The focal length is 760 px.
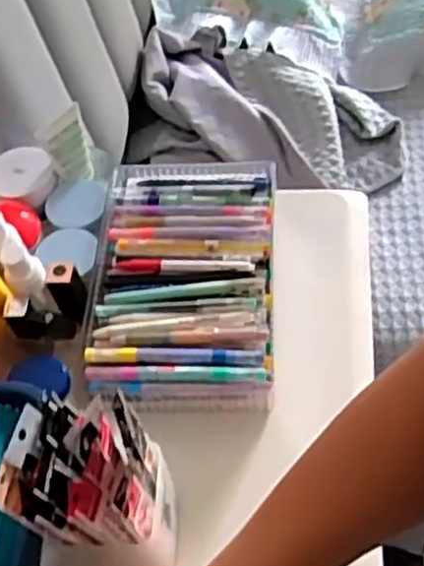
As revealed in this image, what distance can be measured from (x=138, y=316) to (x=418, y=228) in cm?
57.4

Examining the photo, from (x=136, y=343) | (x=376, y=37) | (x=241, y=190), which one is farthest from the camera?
(x=376, y=37)

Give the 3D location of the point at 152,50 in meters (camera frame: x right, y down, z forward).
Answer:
(-0.090, -0.358, 1.174)

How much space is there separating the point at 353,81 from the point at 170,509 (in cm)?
87.5

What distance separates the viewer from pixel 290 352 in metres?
0.766

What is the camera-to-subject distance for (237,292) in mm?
668

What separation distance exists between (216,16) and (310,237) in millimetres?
585

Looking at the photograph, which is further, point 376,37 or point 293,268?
point 376,37

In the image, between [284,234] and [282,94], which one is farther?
[282,94]

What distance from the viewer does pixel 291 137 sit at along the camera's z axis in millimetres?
1095

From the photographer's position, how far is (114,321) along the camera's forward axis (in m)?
0.660

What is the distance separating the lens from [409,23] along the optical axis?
1.219 metres

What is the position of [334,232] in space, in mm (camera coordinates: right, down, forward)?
(127, -52, 772)

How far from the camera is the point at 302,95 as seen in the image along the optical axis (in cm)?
112.6

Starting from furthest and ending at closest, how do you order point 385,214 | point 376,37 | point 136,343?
point 376,37
point 385,214
point 136,343

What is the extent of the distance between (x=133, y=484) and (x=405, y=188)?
785mm

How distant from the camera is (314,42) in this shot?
1.182 meters

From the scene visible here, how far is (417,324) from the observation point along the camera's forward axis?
3.275 ft

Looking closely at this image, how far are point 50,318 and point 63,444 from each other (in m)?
0.180

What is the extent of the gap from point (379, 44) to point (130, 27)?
0.406m

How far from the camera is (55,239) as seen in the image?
28.69 inches

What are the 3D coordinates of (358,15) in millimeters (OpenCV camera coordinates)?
(250, -456, 1276)

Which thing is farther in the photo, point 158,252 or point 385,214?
point 385,214
